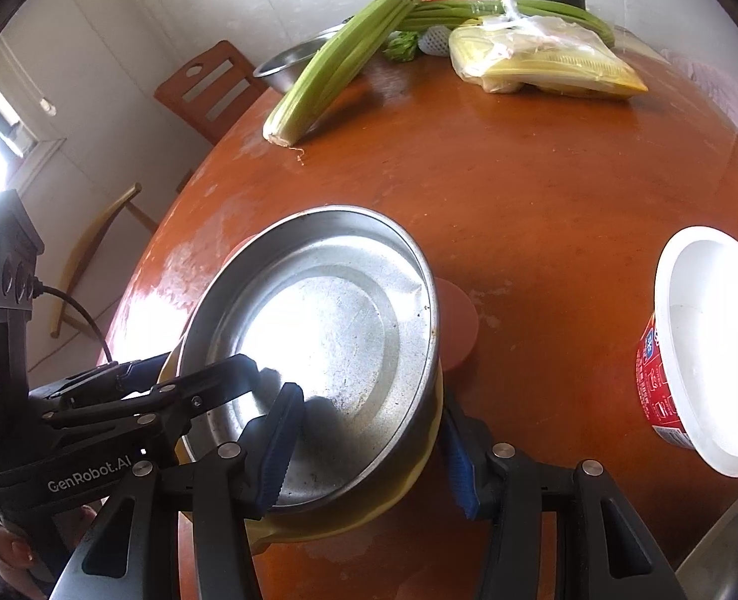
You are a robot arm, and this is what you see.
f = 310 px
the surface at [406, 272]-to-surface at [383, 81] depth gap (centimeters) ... 19.7
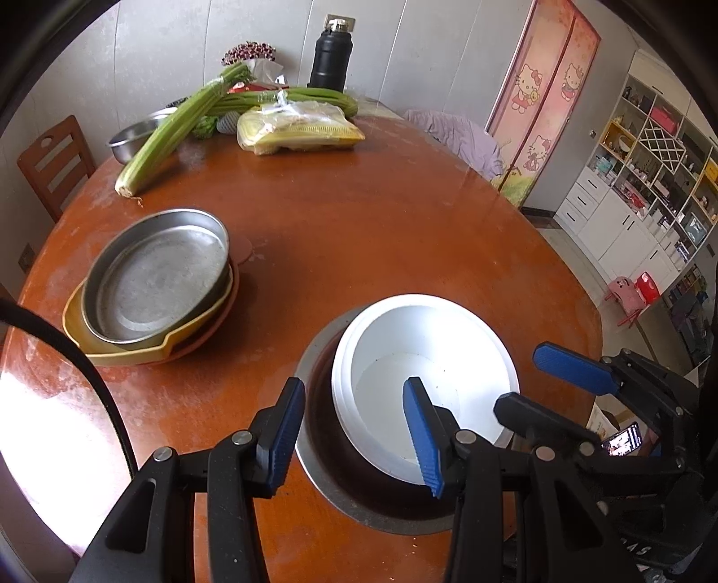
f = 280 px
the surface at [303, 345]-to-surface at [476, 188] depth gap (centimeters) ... 25.1
